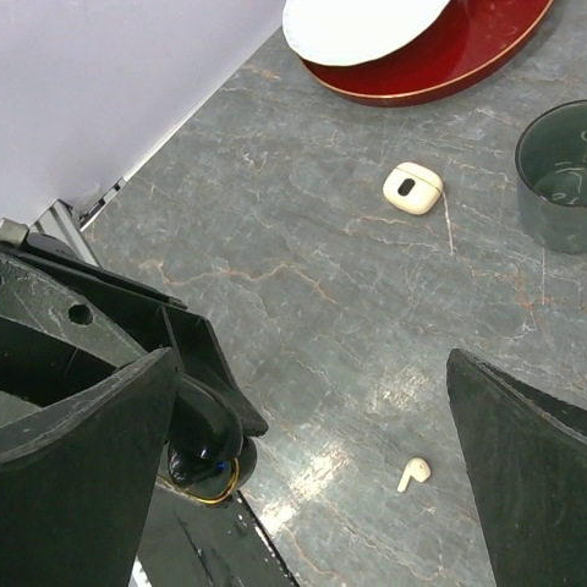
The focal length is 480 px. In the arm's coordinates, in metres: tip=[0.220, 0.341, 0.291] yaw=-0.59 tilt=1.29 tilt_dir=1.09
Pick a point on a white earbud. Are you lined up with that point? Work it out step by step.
White earbud: at (418, 470)
Where the gripper would land, going straight down: (437, 444)
Offset right in the picture ~ -0.015 m
Offset up in the picture ~ -0.019 m
Picture right, in the arm's axes = (cos(yaw), sin(yaw)) = (cos(-0.59), sin(-0.59)) = (0.831, -0.556)
Picture up, in the arm's axes = (-sin(yaw), cos(yaw)) = (0.556, 0.831)
Move = offset right * picture right + offset up * picture up = -0.015 * (0.831, -0.556) + (-0.019) * (0.556, 0.831) = (-0.023, -0.007) m
Goal = tip + move = (0.220, 0.341) + (-0.023, -0.007) = (0.197, 0.334) m
Distance to move = sqrt((-0.023)**2 + (-0.007)**2) = 0.024 m
Lined up (within 0.02 m)? 0.024 >= 0.02, so no
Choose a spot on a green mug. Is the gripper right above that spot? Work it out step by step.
Green mug: at (586, 158)
Where the gripper would land, going straight down: (437, 444)
Offset right in the picture ~ 0.146 m
Offset up in the picture ~ 0.208 m
Picture right, in the arm's axes = (cos(yaw), sin(yaw)) = (cos(-0.59), sin(-0.59)) = (0.831, -0.556)
Picture up, in the arm's axes = (-sin(yaw), cos(yaw)) = (0.556, 0.831)
Move = offset right * picture right + offset up * picture up = 0.146 * (0.831, -0.556) + 0.208 * (0.556, 0.831) = (0.237, 0.092) m
Goal = tip + move = (0.220, 0.341) + (0.237, 0.092) = (0.457, 0.433) m
Distance to move = sqrt(0.237**2 + 0.092**2) = 0.254 m
Lined up (within 0.02 m)? 0.254 >= 0.02, so no
